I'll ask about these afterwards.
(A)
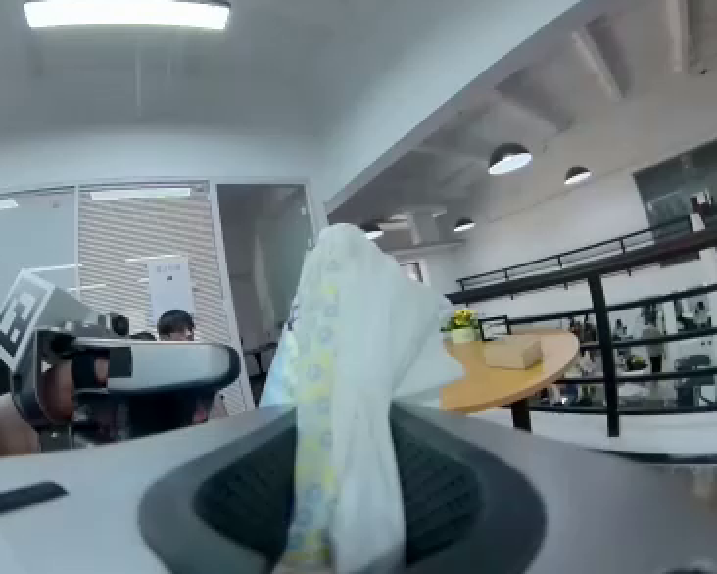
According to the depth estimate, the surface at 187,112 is 6.5 feet from the camera.
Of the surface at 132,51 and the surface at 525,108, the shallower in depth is the surface at 132,51.
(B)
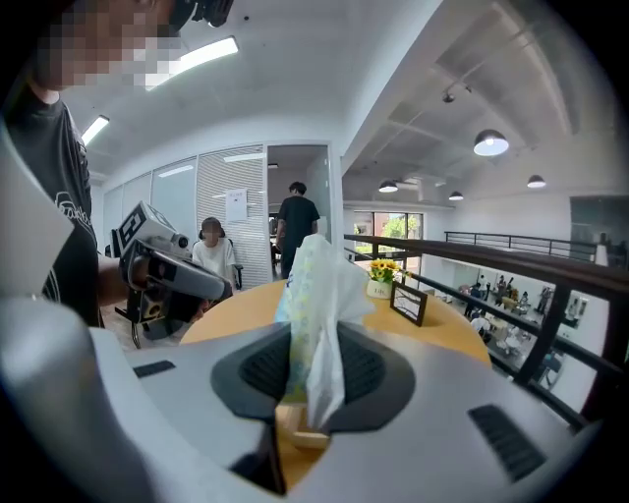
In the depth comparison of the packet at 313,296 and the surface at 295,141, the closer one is the packet at 313,296.
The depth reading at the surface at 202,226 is 3.7 feet.
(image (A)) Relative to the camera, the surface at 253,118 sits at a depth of 7.6 feet.
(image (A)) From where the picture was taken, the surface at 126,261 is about 5.5 feet away.
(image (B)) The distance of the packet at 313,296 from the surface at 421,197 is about 14.9 feet.
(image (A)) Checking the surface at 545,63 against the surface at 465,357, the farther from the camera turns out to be the surface at 545,63.
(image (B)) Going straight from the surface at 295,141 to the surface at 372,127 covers 3.3 feet.
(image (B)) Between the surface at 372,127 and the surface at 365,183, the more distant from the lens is the surface at 365,183.
